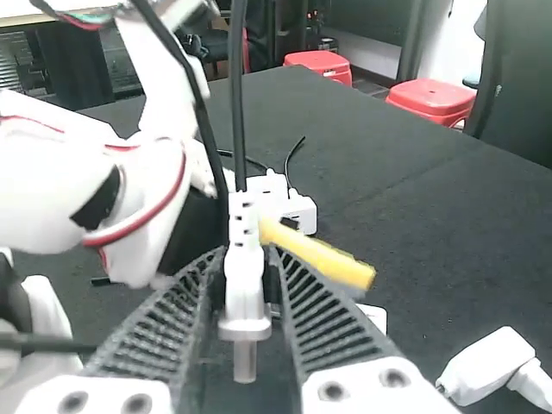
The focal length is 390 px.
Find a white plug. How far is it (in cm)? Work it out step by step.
Pixel: (486, 366)
Edges: (448, 364), (541, 369)
Apparent span = √((541 - 448)² + (369 - 364)²) = 93 px
True span ≈ 5.0 cm
Distance = focal length · true span / apparent span = 390 · 5.0 / 93 = 21.0 cm
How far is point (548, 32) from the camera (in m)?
0.608
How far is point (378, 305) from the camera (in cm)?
28.3
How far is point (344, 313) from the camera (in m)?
0.098
